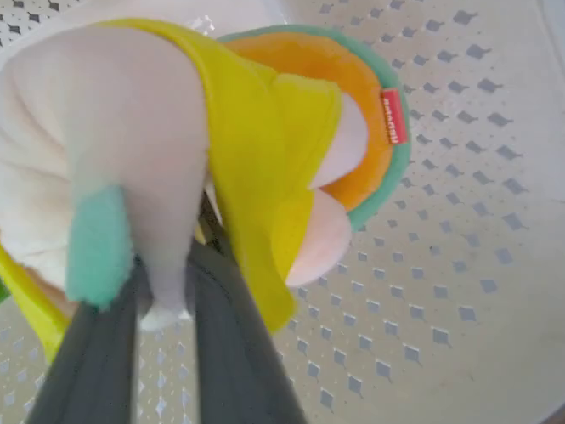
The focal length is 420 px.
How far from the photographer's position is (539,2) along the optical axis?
130 millimetres

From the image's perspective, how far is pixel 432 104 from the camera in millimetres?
185

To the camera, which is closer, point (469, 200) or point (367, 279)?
point (469, 200)

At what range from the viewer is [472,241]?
0.190m

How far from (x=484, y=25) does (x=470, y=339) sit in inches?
4.43

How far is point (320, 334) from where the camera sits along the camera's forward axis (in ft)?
0.723

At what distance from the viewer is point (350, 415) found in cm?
18.5

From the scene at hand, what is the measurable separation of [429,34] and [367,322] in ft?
0.416

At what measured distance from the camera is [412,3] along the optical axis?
0.164 m

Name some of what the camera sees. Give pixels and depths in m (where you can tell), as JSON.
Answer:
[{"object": "basket", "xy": [486, 228], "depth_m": 0.185}, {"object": "plush laundry", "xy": [114, 127]}]

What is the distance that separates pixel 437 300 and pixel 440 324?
10 millimetres

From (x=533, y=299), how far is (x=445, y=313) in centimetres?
3.3

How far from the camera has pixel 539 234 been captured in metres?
0.167

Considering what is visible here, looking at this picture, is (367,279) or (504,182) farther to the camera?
(367,279)

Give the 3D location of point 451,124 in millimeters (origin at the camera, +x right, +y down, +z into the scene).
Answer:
(65, -35, 182)

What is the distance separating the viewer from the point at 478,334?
0.178m

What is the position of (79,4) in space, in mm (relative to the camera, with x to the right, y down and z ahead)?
(-103, -107, 189)
